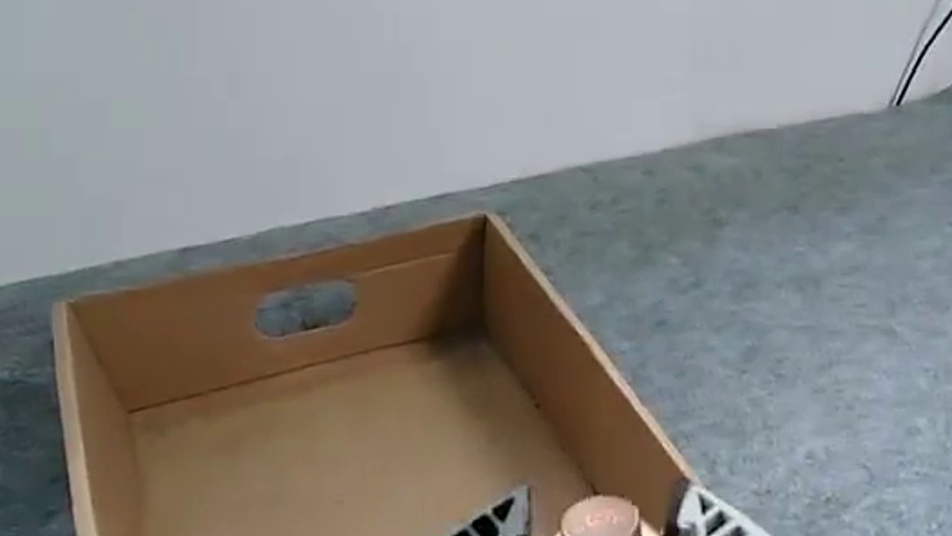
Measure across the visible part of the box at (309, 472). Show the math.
Actual span ≈ 18.8 cm
Edge pixels: (73, 512), (648, 416)
Span in the image = √((648 - 73)² + (512 - 416)²) = 583 px
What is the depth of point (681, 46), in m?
0.541
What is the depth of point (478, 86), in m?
0.493
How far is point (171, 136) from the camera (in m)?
0.431
